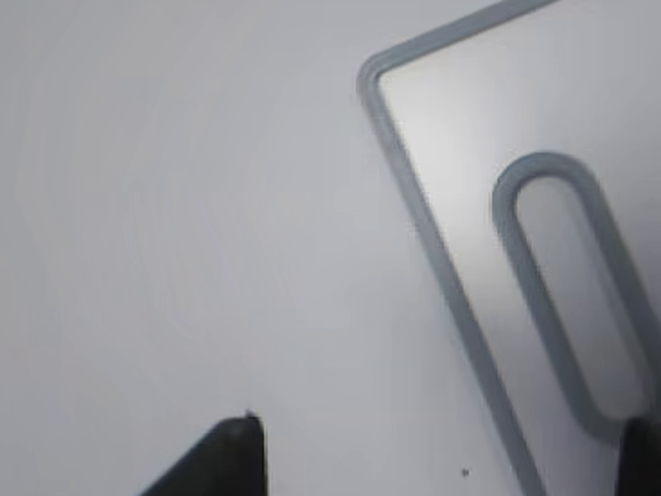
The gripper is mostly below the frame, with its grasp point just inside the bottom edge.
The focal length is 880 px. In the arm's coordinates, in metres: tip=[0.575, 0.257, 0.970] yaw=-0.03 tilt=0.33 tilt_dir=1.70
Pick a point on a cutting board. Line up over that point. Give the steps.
Cutting board: at (582, 133)
Going straight down, the gripper lands at: (461, 321)
Offset right in the image ≈ 0.042 m
Offset up in the image ≈ 0.068 m
Image right, in the arm's axes = (cos(yaw), sin(yaw)) = (cos(-0.03), sin(-0.03)) = (1.000, -0.030)
Image up, in the arm's axes = (-sin(yaw), cos(yaw)) = (0.030, 1.000)
Move = offset right × image right + offset up × image up = 0.042 × (1.000, -0.030) + 0.068 × (0.030, 1.000) = (0.044, 0.067) m
Goal = tip + move = (0.575, 0.257) + (0.044, 0.067) = (0.619, 0.324) m
Length of the move = √(0.044² + 0.067²) = 0.080 m
Lined up to begin with (within 0.02 m)? 0.080 ≥ 0.02, so no
